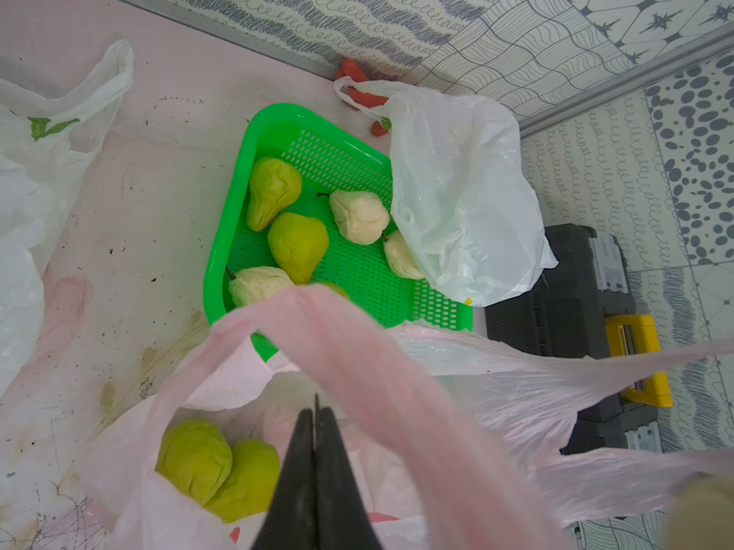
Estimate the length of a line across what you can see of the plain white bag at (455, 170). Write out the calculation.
True span: about 30.4 cm
Edge pixels: (417, 87), (513, 296)
Apparent span = sqrt((513 - 417)^2 + (296 - 87)^2) = 230 px
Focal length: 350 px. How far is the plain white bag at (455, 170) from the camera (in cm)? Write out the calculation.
Depth = focal length * true span / apparent span = 350 * 30.4 / 230 = 46.3 cm
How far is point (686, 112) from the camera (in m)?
0.612
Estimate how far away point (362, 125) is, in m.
0.592
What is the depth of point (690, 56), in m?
0.598
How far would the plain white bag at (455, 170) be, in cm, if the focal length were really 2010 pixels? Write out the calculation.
Depth = focal length * true span / apparent span = 2010 * 30.4 / 230 = 265.7 cm
